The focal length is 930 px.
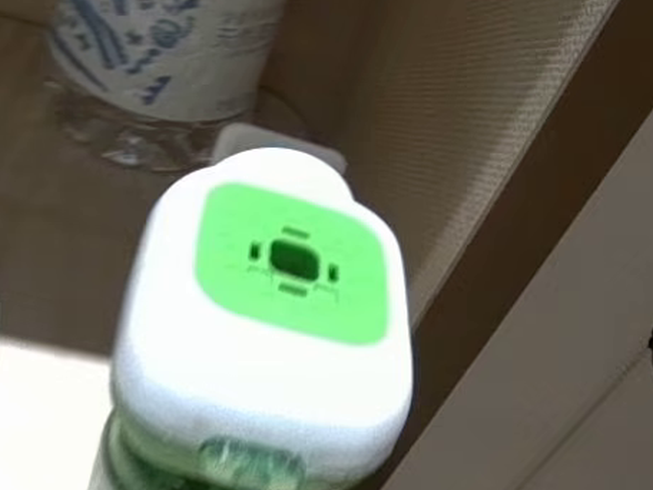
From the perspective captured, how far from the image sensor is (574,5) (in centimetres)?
17.4

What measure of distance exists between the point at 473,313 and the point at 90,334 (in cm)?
10.2

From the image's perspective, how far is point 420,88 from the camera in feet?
0.851

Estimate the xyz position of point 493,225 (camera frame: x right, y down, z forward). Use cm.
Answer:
(3.4, -0.4, 19.9)

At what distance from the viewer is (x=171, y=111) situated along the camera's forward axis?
0.277 meters

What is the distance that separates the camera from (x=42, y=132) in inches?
11.62

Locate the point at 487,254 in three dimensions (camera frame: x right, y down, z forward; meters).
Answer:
(0.034, 0.002, 0.203)

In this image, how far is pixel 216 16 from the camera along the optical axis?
0.260m

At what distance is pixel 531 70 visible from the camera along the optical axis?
0.186 metres

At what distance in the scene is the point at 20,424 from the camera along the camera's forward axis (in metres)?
0.216

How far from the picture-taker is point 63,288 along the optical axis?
0.826 ft

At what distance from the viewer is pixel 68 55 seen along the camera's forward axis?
271 mm

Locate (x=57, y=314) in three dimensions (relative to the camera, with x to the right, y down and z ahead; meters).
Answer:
(-0.073, 0.019, 0.245)
